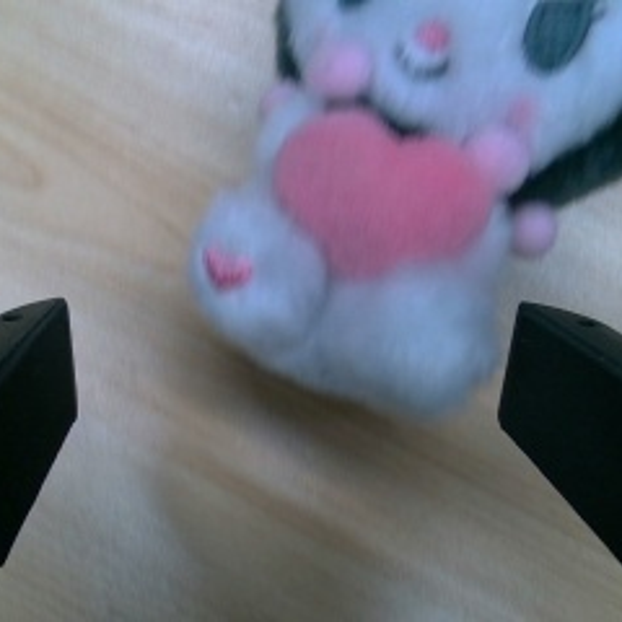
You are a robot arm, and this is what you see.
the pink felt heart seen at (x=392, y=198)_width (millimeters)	23
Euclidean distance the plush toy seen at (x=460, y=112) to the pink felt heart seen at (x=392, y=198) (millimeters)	20
